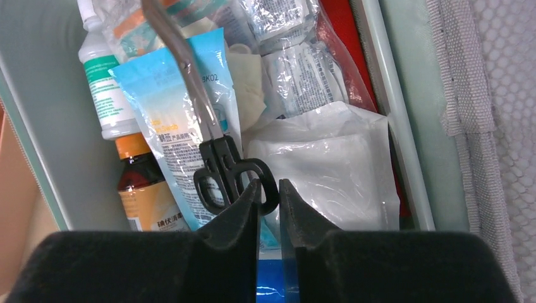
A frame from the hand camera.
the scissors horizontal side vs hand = Left
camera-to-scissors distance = 151 mm
